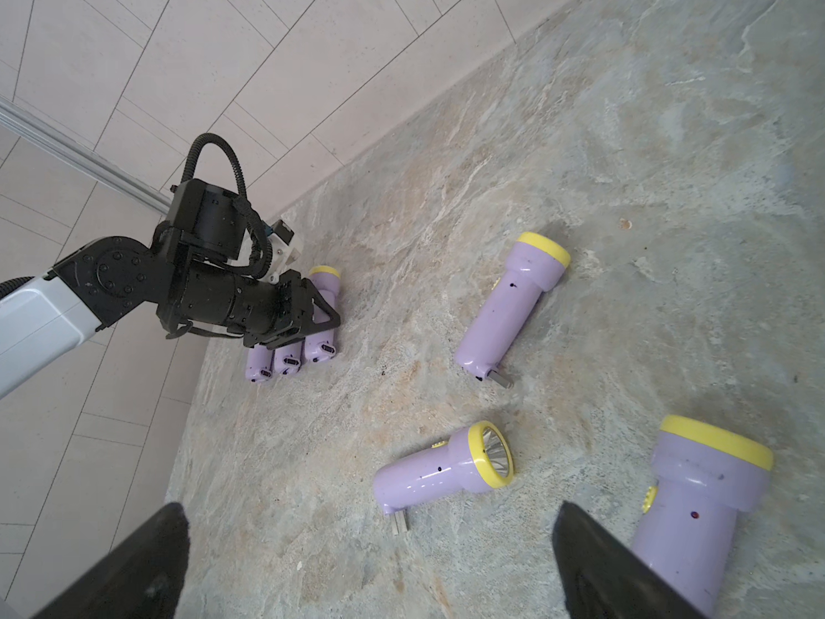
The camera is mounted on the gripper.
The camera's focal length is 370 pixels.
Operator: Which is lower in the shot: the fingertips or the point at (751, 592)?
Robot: The point at (751, 592).
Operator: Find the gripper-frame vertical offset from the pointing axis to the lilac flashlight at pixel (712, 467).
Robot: Down: 6.5 cm.
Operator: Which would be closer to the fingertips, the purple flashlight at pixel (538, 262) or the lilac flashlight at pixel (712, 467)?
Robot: The lilac flashlight.
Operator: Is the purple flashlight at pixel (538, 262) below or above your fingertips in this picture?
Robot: Above.
